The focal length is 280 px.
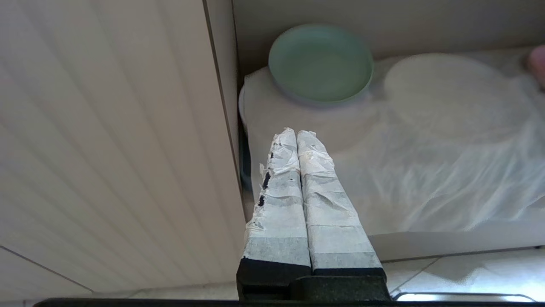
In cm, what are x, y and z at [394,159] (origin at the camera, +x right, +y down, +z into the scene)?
(19.3, 0.6, 44.3)

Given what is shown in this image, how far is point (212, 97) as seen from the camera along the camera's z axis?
25.4 cm

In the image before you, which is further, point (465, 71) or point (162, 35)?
point (465, 71)

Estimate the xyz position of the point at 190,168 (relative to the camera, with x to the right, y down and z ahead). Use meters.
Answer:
(-0.100, 0.016, 0.335)

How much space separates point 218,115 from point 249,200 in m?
0.209

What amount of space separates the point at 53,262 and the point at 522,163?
890mm

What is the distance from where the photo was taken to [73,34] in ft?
0.637

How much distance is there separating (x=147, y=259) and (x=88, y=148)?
37.5 centimetres

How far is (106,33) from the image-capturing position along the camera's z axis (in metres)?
0.196

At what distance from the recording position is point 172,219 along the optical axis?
1.423 ft

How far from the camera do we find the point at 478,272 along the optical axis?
2.549 ft

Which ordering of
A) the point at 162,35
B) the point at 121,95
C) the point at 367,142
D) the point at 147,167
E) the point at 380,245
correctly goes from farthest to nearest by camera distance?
the point at 380,245
the point at 367,142
the point at 147,167
the point at 121,95
the point at 162,35

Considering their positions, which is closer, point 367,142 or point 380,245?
point 367,142

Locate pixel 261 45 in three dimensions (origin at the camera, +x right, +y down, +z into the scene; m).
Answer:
(-0.028, -0.247, 0.625)

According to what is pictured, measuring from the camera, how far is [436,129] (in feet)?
1.541

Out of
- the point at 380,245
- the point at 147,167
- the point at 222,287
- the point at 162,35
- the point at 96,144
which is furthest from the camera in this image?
the point at 222,287

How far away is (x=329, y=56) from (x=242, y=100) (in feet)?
0.701

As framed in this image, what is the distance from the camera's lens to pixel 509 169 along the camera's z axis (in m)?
0.457

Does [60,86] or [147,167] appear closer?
[60,86]

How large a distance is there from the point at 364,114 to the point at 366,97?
5.1cm

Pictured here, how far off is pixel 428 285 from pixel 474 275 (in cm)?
13.8

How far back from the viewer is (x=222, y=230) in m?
0.478

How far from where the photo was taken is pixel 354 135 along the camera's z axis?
46.4cm
